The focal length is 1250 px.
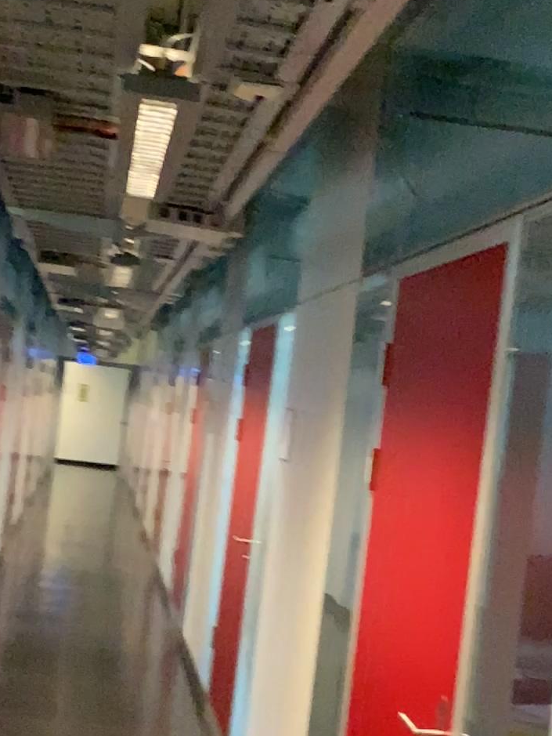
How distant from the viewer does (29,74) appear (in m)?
2.62

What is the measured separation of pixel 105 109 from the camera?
293 cm

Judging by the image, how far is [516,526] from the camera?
2.51 m

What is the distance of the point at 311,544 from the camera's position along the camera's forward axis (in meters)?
4.15

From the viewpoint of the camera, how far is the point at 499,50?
422 cm

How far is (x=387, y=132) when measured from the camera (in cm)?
430

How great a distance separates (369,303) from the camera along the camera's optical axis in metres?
4.01

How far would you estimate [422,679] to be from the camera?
8.96 feet

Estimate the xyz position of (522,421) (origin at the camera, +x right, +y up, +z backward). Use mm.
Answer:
(495, -107, -2535)

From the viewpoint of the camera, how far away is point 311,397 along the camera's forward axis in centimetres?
441
